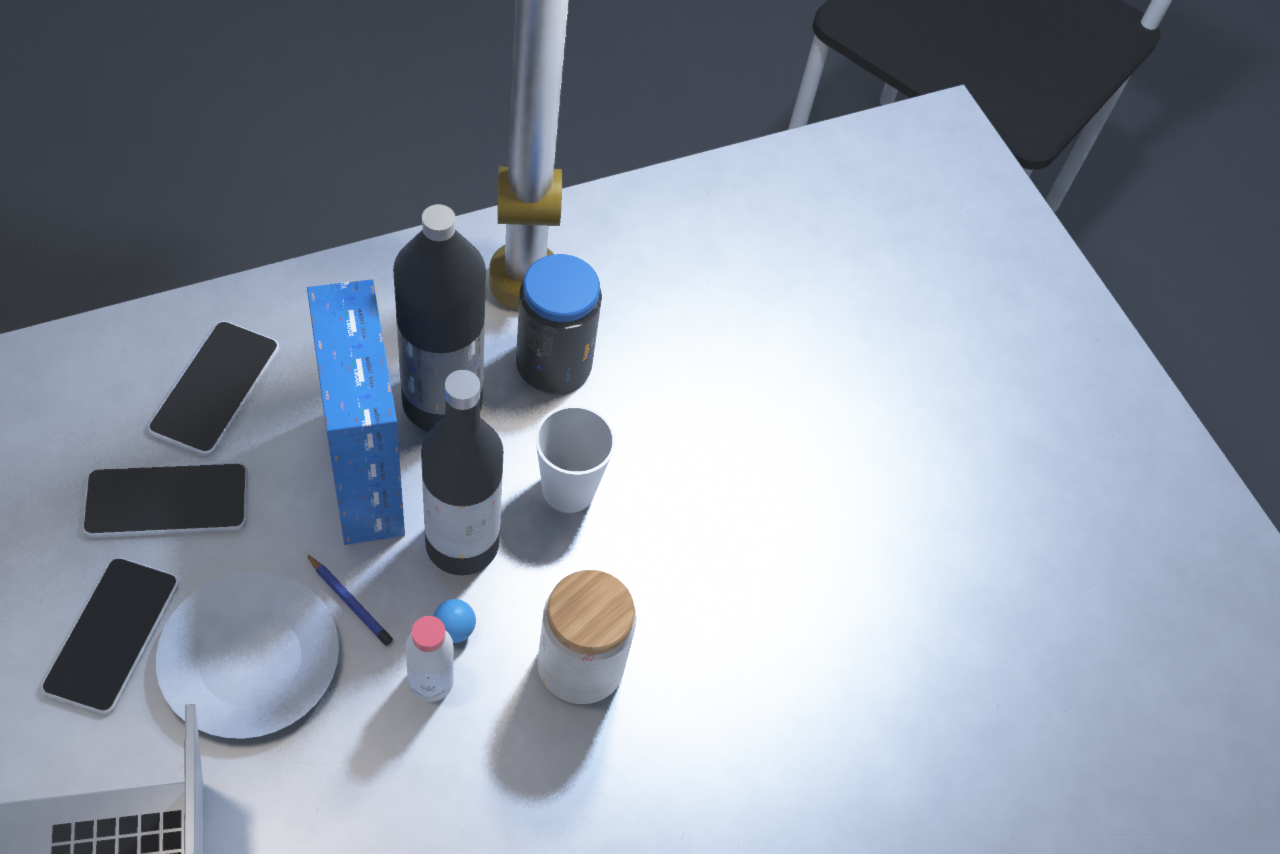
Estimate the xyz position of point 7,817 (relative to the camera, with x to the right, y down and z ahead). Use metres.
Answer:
(-0.565, 0.349, 1.282)

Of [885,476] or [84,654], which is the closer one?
[84,654]

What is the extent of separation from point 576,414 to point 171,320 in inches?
18.88

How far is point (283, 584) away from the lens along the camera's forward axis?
1.420 m

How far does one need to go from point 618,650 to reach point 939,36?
1341 mm

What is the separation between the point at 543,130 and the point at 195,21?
62.84 inches

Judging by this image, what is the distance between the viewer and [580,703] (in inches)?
55.06

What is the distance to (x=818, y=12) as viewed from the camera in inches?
88.86

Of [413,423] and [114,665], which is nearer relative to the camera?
[114,665]

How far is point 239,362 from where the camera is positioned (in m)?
1.557

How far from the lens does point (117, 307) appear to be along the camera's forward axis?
1.586 m

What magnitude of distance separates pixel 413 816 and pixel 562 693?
17.9cm

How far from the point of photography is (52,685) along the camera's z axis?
4.434 feet

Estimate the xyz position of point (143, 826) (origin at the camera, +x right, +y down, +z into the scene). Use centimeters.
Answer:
(-44.6, 35.9, 128.9)

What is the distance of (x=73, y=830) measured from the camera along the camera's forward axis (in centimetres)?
128.2

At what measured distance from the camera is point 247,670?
1384 mm

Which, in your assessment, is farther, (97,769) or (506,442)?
(506,442)
